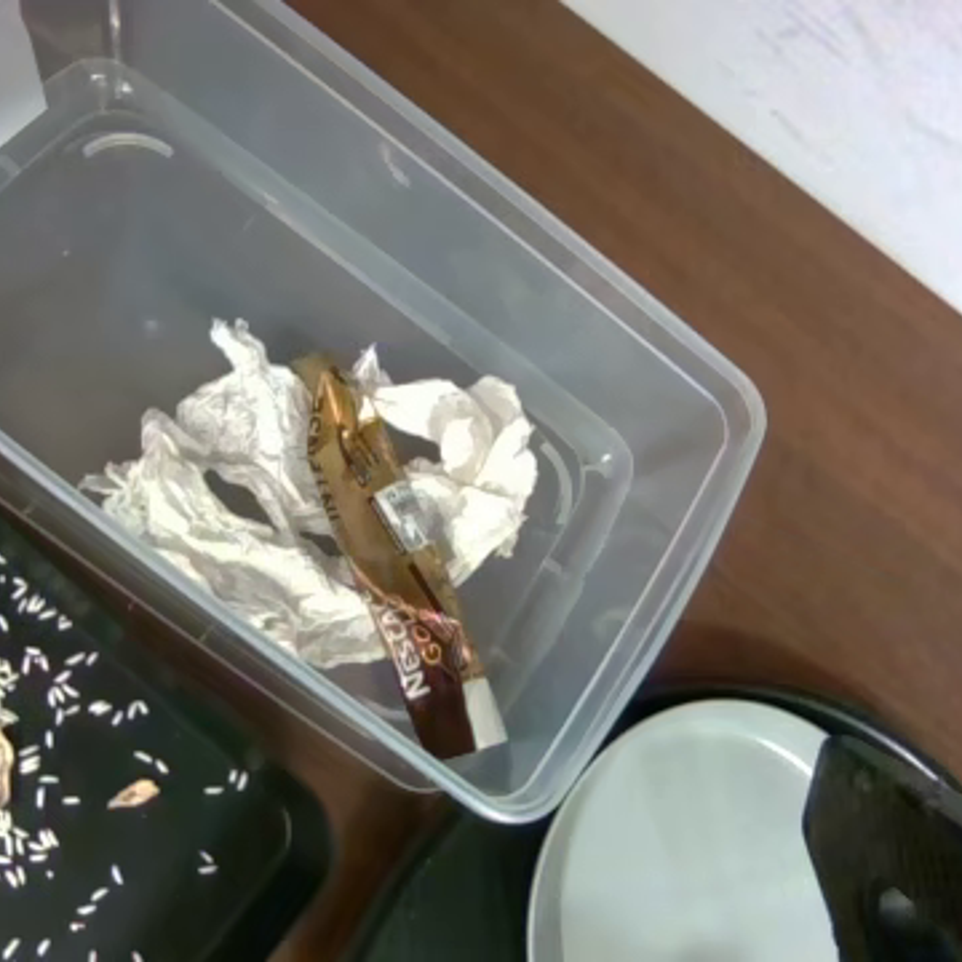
Are my finger tips less than 130 mm off from the black tray at pixel 217,853? (yes/no)
No
